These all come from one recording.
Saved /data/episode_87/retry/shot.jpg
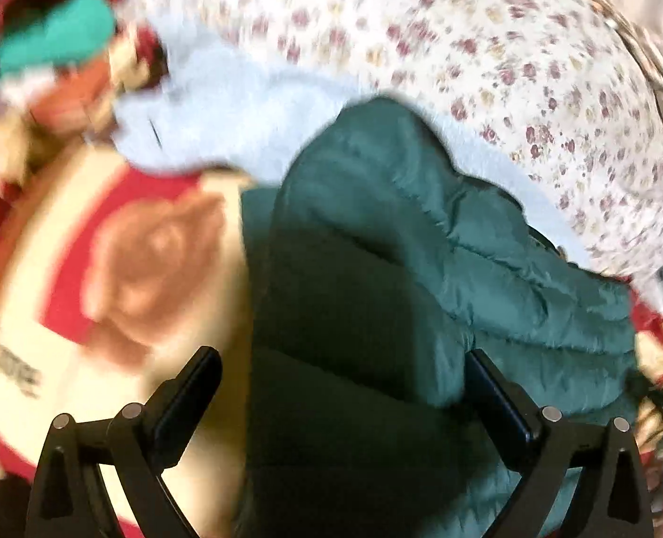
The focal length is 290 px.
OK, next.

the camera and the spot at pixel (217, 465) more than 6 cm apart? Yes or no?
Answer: yes
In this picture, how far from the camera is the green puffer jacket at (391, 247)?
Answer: 13 cm
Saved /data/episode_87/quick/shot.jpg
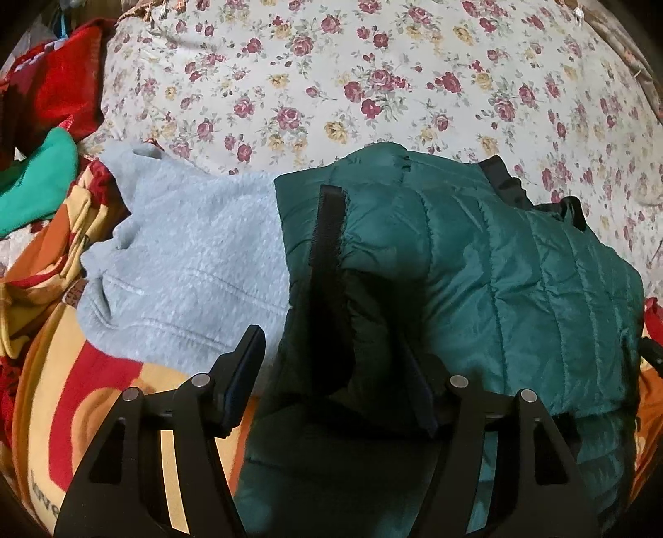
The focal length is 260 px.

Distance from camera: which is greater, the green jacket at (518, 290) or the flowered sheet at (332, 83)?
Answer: the flowered sheet
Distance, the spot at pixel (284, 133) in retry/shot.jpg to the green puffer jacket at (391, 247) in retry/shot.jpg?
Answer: 18 cm
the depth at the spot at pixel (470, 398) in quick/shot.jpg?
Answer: 6 cm
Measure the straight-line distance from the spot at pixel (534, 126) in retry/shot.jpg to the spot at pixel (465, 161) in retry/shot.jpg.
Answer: 17 cm
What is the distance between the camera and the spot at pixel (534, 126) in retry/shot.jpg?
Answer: 34 cm
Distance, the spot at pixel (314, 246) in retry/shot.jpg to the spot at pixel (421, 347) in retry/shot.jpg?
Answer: 6 cm
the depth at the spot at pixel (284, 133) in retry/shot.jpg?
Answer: 25 cm
